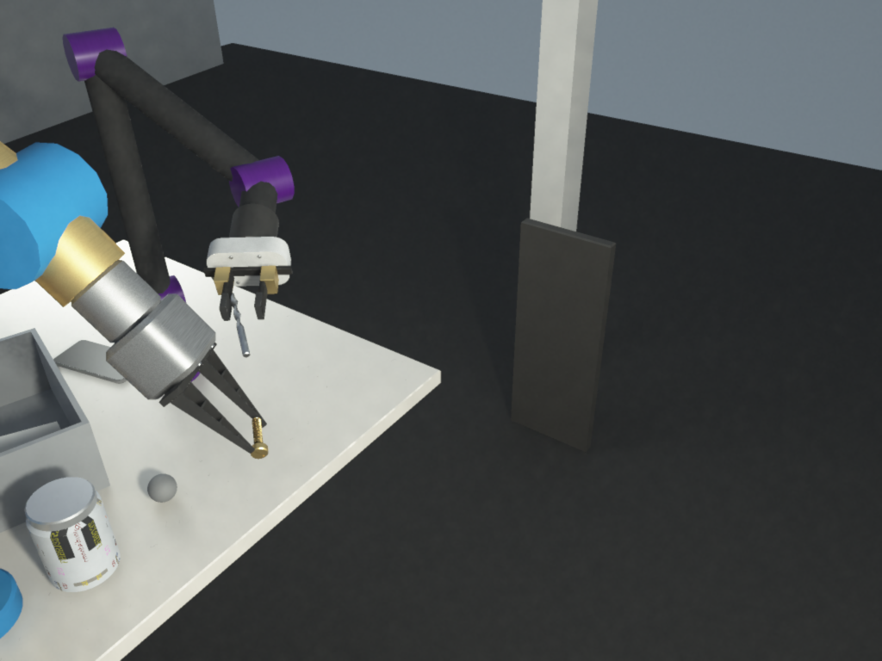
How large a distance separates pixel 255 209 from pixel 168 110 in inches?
8.12

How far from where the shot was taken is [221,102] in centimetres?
544.7

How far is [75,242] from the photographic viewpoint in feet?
1.970

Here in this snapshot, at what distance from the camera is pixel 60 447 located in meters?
1.077

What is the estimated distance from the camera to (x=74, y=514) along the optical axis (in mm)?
938

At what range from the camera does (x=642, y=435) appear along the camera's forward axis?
252.5 cm

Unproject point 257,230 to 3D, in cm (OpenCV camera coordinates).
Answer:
(-22.7, -12.4, 97.5)

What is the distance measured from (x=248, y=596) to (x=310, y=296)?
4.904 feet

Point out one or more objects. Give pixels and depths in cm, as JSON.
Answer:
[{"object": "jar", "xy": [72, 534], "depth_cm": 94.1}, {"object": "bolt", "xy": [257, 439], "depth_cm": 68.3}]

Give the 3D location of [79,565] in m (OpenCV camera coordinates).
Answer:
(-0.444, 0.289, 0.968)

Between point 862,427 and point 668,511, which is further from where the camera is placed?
point 862,427

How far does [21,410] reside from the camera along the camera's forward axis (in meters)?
1.296

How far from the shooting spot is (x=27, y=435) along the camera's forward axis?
114.5cm

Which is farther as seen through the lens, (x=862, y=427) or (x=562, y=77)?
(x=862, y=427)

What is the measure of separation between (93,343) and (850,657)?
182.0 cm

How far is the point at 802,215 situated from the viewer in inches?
152.24

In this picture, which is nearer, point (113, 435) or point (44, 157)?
point (44, 157)

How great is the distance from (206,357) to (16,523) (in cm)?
61.5
